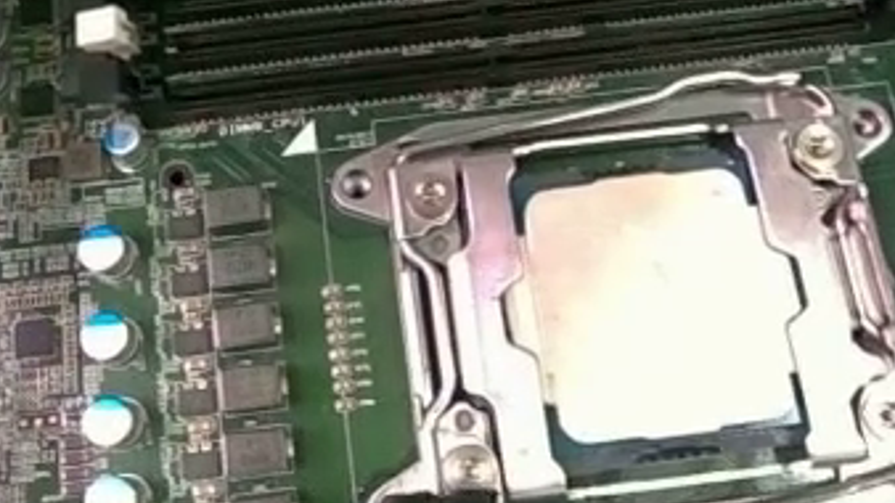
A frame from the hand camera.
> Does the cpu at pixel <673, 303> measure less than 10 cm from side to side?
Yes
